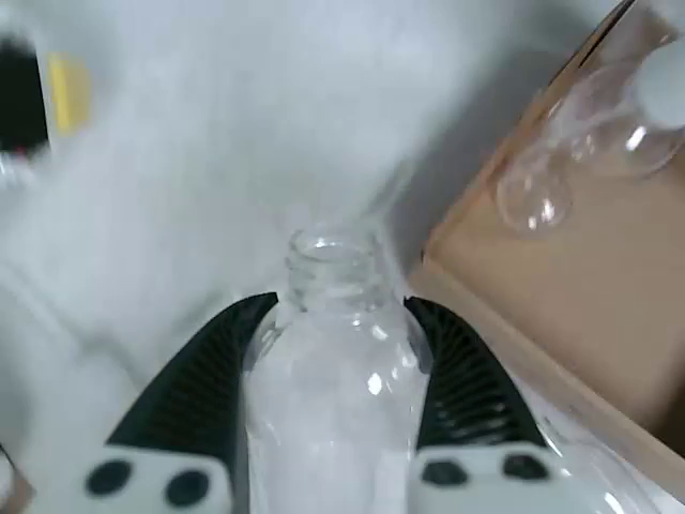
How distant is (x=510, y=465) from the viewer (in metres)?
0.079

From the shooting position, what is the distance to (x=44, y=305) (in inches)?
9.78

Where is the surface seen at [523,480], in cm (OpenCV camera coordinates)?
(2.7, 3.5, 7.7)

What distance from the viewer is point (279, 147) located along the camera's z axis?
0.265 metres

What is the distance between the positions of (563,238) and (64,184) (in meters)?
0.266

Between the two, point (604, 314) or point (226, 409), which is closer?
point (226, 409)

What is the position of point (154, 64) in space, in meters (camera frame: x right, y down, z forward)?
(-0.114, -0.110, 0.276)

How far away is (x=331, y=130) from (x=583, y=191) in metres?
0.138

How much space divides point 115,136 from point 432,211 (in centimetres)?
17.9

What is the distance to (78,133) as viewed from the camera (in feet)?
0.881

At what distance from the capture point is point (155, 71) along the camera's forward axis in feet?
0.903

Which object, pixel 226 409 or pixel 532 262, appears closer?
pixel 226 409

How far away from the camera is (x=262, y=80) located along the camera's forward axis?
10.75 inches

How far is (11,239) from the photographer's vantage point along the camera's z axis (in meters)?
0.257

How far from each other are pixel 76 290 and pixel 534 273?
0.235m

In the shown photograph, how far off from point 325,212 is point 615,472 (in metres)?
0.184

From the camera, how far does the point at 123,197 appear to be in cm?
26.0

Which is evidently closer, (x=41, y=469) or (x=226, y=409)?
(x=226, y=409)

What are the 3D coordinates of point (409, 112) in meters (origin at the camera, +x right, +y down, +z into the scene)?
(0.030, -0.080, 0.267)

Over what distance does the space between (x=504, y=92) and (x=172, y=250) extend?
19.9 centimetres

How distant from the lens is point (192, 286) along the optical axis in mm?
248
